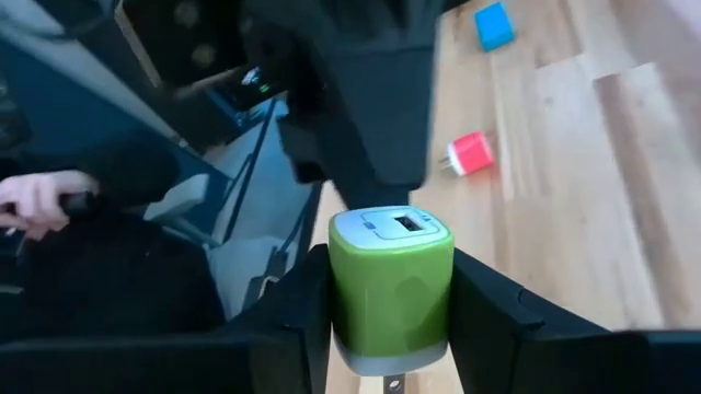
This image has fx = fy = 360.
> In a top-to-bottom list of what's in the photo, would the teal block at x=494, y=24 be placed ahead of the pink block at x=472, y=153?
yes
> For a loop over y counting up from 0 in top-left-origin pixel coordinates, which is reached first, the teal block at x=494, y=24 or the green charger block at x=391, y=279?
the teal block
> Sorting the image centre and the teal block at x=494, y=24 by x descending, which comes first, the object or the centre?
the object
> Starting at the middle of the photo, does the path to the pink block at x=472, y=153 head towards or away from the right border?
towards
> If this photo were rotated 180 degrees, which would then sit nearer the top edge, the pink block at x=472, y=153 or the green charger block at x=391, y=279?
the green charger block
